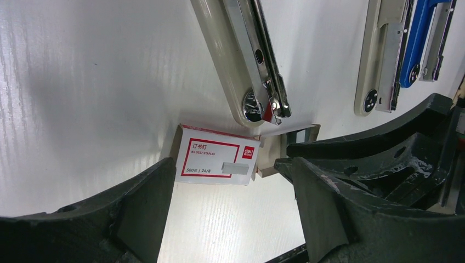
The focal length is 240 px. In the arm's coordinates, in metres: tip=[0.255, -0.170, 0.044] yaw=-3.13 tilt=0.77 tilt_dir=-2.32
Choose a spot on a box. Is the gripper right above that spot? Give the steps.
Box: at (214, 154)
Where the gripper would land: (214, 148)
Error right in the picture ≈ -0.001 m
Error up in the picture ≈ -0.004 m
Picture right, in the arm's axes = (cos(yaw), sin(yaw)) = (cos(-3.13), sin(-3.13)) = (-1.000, -0.012)
Picture up, in the arm's axes = (-sin(yaw), cos(yaw)) = (0.012, -1.000)
Move = error right · picture right + error up · picture up = -0.001 · (-1.000, -0.012) + (-0.004) · (0.012, -1.000) = (0.001, 0.004) m
Goal = tip + move = (0.255, -0.170) + (0.001, 0.004) = (0.256, -0.166) m
Length of the move = √(0.001² + 0.004²) = 0.004 m
Lined up (within 0.02 m)? 0.004 < 0.02, so yes
